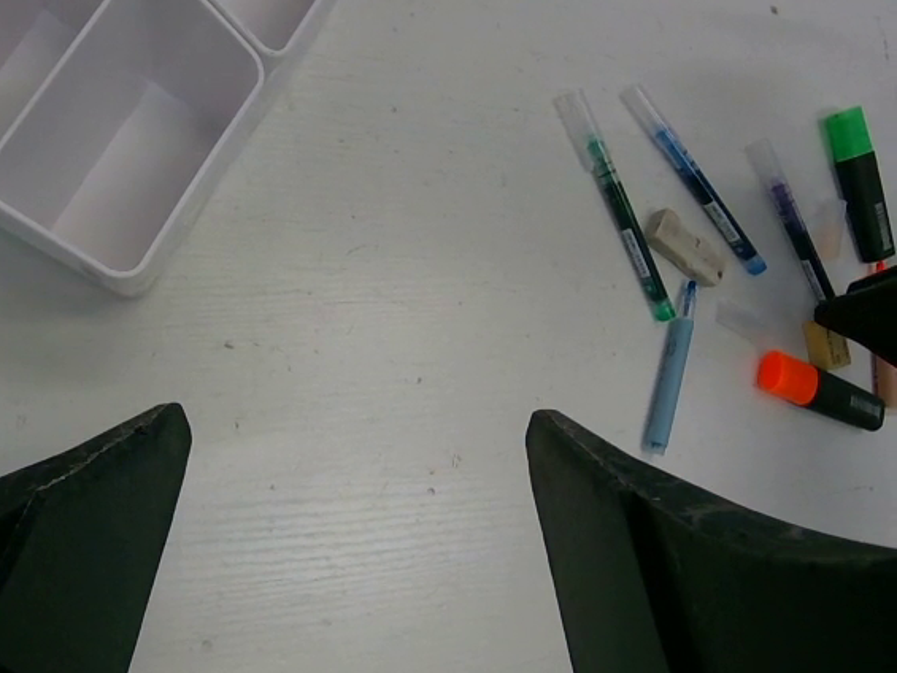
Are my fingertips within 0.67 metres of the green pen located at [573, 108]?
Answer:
Yes
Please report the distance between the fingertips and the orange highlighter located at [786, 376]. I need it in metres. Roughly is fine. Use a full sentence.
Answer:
The distance from the fingertips to the orange highlighter located at [786, 376] is 0.34 metres.
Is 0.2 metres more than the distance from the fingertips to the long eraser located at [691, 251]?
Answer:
No
